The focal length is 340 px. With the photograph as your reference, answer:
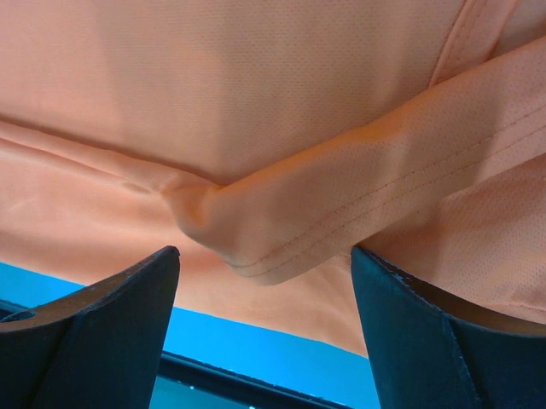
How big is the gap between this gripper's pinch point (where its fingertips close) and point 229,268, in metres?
0.04

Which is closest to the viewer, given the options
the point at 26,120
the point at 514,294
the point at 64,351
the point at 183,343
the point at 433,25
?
the point at 64,351

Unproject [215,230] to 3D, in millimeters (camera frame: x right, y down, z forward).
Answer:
(-25, 10, 143)

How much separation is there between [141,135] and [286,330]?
5.16 inches

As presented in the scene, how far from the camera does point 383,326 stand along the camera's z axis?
0.11 meters

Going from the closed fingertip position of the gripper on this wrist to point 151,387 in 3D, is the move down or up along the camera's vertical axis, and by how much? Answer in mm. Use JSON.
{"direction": "down", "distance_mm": 42}

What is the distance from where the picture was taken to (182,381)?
0.28 m

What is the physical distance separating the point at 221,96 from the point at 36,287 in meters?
0.24

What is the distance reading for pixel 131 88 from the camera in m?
0.14

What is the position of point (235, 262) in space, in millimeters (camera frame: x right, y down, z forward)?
(-16, 24, 147)

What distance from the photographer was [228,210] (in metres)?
0.14

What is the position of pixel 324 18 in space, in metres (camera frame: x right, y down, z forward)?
(0.017, -0.063, 0.111)

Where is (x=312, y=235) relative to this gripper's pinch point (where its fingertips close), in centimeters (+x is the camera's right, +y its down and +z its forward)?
(2.0, -0.9, -1.6)

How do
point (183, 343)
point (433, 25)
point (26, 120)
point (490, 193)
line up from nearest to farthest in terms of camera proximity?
point (433, 25), point (490, 193), point (26, 120), point (183, 343)

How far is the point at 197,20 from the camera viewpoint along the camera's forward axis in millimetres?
123

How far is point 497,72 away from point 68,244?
0.789 ft

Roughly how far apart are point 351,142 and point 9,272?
29.1 centimetres

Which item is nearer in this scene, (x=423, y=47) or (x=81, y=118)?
(x=423, y=47)

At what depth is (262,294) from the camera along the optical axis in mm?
185

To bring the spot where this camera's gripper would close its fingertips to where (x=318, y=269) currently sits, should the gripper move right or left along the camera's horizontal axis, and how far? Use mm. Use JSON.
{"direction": "right", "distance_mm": 27}

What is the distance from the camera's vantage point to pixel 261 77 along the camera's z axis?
127 millimetres

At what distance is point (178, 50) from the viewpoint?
130mm

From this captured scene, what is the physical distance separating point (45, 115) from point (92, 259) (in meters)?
0.09

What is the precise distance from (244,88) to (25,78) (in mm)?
112

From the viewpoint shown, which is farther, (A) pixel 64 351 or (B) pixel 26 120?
(B) pixel 26 120

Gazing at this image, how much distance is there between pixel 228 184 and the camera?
156 millimetres

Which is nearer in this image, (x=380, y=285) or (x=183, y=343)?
(x=380, y=285)
